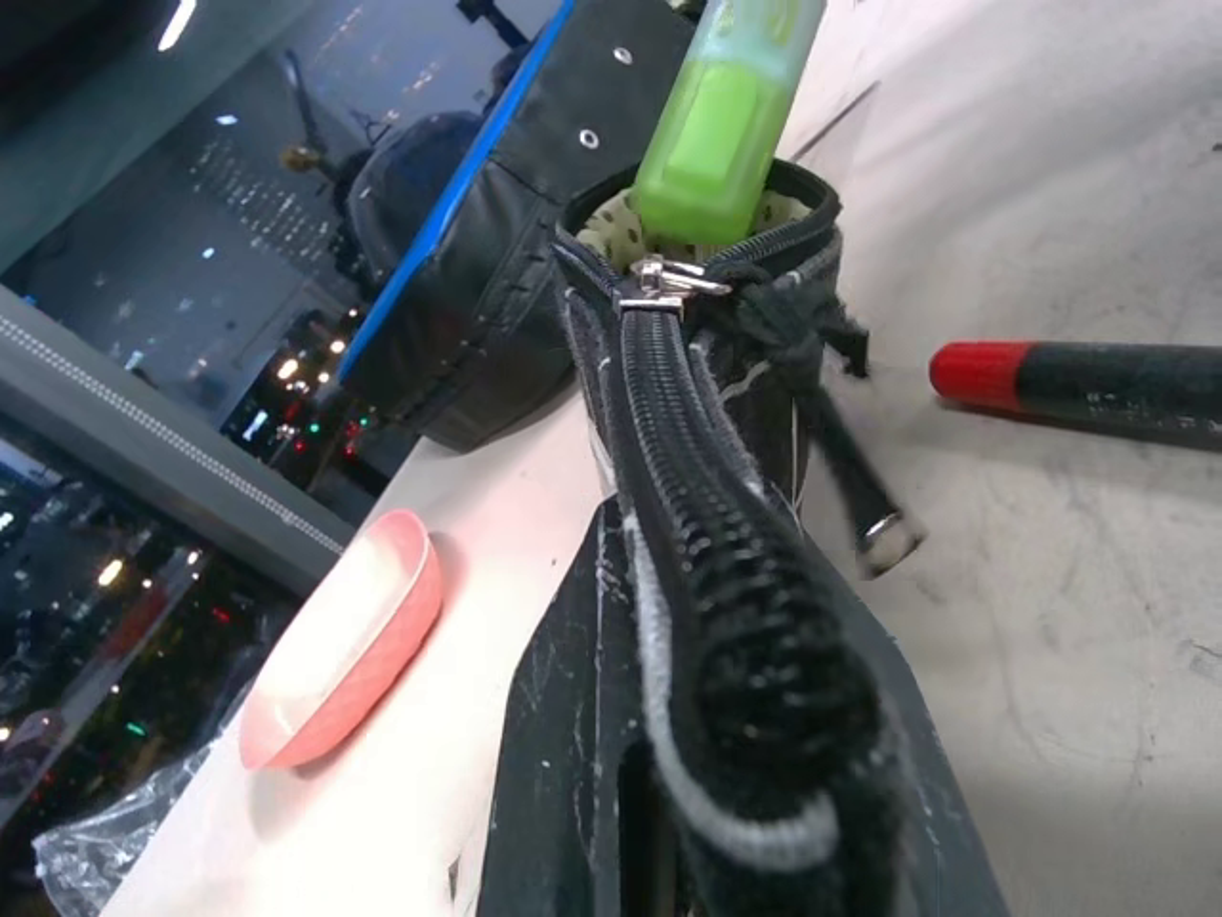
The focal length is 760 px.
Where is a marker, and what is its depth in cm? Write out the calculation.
Location: (1131, 386)
Endpoints: (1075, 421), (1077, 345)
Size in pixels = √((1077 − 1075)² + (421 − 345)²) = 76 px
Actual size ≈ 1.7 cm
Depth = focal length × actual size ÷ size in pixels = 760 × 1.7 ÷ 76 = 17.0 cm
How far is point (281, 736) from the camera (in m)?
0.395
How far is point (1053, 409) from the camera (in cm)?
17.5
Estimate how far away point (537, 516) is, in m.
0.382
